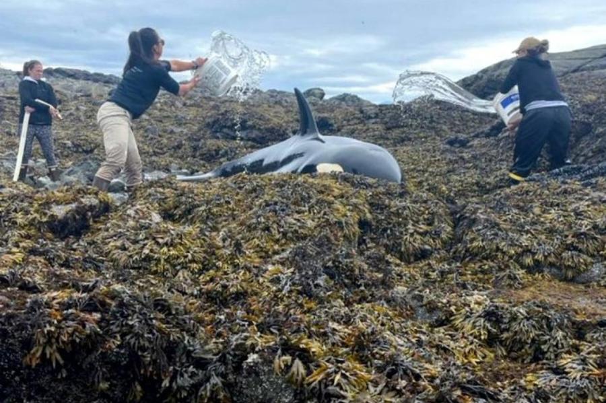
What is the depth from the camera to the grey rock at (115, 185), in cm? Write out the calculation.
Opposite edges: (108, 186), (125, 186)
Real size parallel to the image plane ≈ 22.0 cm
Size in the image = 125 − 108 = 17 px
Focal length ≈ 580 px
Depth = focal length × real size / size in the image = 580 × 22.0 / 17 = 750.6 cm
